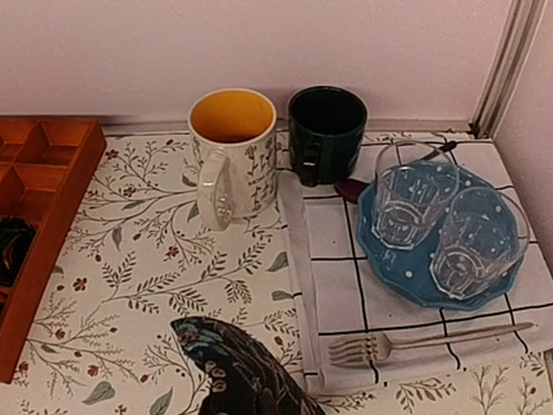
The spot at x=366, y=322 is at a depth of 41.1 cm.
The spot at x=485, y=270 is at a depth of 40.4 cm.
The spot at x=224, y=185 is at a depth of 42.1 cm.
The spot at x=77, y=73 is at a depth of 52.4 cm.
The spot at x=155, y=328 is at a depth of 40.5 cm.
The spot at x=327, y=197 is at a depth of 50.3 cm.
